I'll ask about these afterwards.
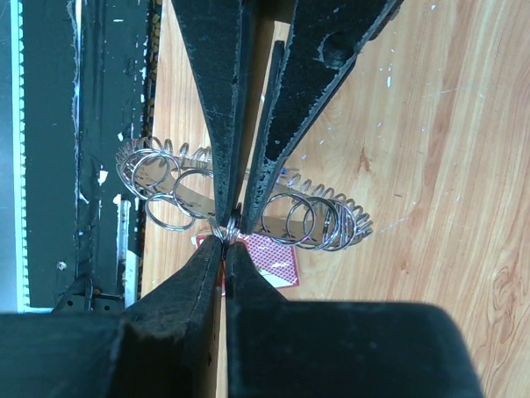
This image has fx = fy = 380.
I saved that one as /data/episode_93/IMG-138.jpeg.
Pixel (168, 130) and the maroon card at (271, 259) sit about 16 centimetres from each other.
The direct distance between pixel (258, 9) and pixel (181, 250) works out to 32 centimetres.
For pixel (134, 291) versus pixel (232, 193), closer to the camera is pixel (232, 193).
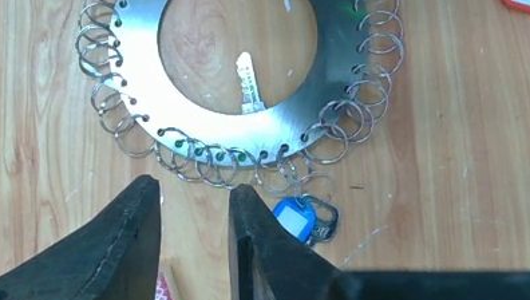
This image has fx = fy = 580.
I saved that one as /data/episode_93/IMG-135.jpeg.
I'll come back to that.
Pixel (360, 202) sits 31 centimetres from the camera.
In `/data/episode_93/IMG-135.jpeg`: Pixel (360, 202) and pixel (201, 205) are 8 centimetres apart.
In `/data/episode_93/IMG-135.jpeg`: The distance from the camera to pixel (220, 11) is 31 centimetres.
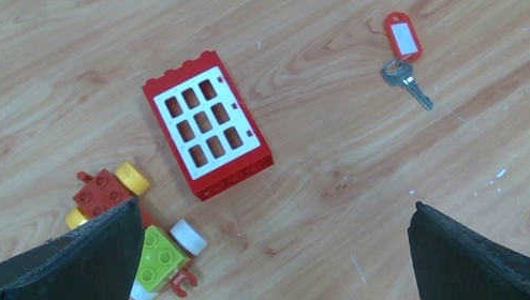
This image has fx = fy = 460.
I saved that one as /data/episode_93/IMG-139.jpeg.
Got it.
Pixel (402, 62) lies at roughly 38 centimetres from the camera.
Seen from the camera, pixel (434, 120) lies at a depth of 36 centimetres.
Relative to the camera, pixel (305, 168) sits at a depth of 36 centimetres.
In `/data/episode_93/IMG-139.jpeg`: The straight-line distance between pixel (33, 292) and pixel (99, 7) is 39 centimetres.
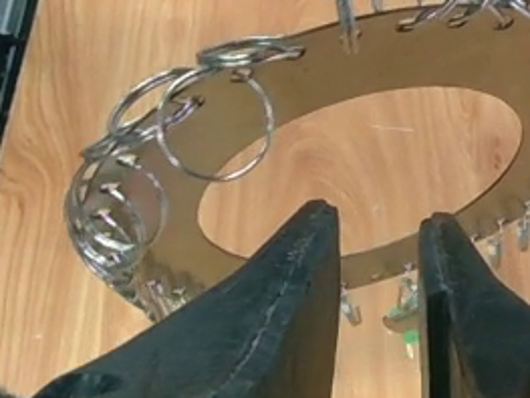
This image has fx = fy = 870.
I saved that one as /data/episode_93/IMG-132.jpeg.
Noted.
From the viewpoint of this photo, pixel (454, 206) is 46 centimetres away.
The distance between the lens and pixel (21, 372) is 42 centimetres.
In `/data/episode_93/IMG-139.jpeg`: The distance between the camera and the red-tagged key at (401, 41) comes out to 38 centimetres.
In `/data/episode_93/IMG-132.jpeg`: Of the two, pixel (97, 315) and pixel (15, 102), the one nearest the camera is pixel (97, 315).
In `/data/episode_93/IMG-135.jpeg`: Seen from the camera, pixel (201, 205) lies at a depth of 30 centimetres.
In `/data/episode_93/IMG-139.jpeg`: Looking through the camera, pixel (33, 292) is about 8 centimetres away.
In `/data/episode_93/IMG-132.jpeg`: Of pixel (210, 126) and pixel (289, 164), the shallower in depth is pixel (210, 126).
